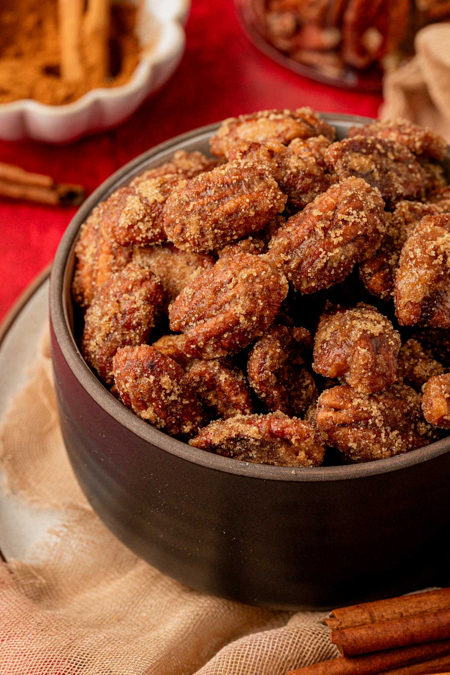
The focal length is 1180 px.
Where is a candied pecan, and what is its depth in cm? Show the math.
Position in the image: (263, 440)
Edges: (189, 441), (324, 447)
Apparent span = √((324 − 189)² + (447 − 441)²) = 135 px
Actual span ≈ 3.3 cm
Distance from the camera = focal length × actual span ÷ apparent span = 1180 × 3.3 ÷ 135 = 28.8 cm
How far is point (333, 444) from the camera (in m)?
0.294
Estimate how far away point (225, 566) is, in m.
0.317
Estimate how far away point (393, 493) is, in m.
0.292
